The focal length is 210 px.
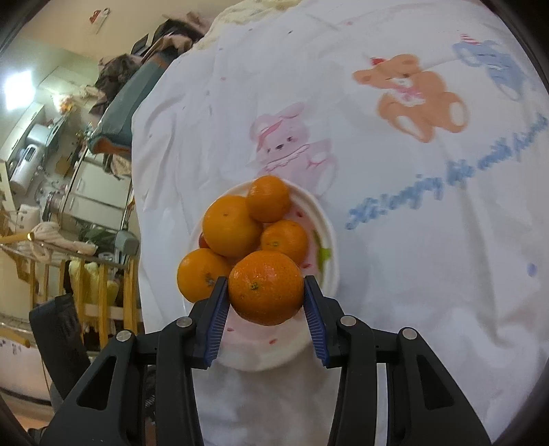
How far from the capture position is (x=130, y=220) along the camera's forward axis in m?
2.02

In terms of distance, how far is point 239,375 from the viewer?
0.626ft

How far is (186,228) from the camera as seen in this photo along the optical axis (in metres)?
0.29

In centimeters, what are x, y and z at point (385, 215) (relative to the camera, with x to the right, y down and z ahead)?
(9.3, -1.0, 14.8)

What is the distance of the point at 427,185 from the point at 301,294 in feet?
0.42

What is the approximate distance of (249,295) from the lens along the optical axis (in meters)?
0.10

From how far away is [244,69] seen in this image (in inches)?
12.74

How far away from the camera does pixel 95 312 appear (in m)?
1.16

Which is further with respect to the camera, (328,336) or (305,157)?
(305,157)

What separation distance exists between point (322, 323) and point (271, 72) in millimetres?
363

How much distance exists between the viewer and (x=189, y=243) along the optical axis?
0.27 meters

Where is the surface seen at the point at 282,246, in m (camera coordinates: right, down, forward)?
(0.014, 0.015, 0.177)

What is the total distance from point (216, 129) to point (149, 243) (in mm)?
215

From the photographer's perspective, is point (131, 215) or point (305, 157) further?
point (131, 215)

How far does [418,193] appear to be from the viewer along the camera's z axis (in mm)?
131

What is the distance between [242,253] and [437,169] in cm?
19.8

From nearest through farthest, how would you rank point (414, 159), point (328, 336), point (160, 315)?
point (328, 336) < point (414, 159) < point (160, 315)
